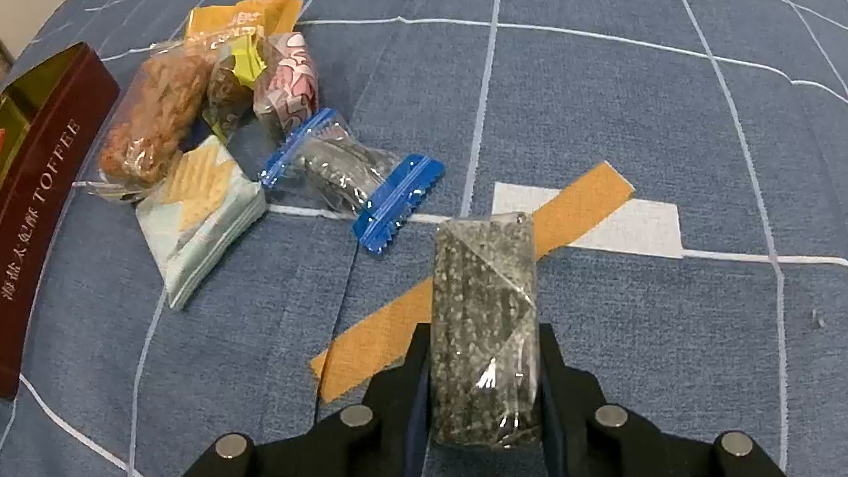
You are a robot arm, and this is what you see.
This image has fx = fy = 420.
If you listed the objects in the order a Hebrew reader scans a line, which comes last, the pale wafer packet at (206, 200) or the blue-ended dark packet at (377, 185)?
the pale wafer packet
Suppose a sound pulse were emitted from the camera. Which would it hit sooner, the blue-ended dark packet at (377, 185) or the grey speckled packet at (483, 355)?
the grey speckled packet
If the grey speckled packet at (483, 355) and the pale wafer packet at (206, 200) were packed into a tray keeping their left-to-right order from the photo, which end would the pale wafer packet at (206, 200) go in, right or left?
left
